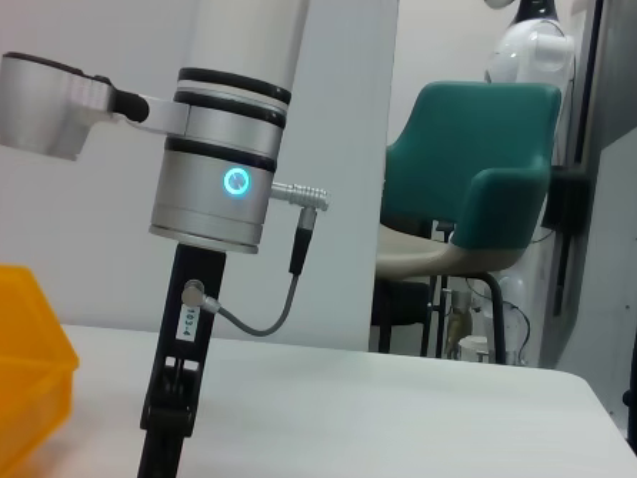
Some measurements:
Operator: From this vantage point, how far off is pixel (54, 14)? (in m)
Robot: 0.832 metres.
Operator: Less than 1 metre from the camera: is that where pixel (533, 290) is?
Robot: No.
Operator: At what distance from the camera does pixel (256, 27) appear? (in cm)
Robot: 37.4 centimetres.
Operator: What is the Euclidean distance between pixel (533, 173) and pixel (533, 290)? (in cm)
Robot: 71.0 centimetres.
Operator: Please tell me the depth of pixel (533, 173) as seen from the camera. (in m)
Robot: 1.471 metres.
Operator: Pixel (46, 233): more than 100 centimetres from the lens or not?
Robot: No.
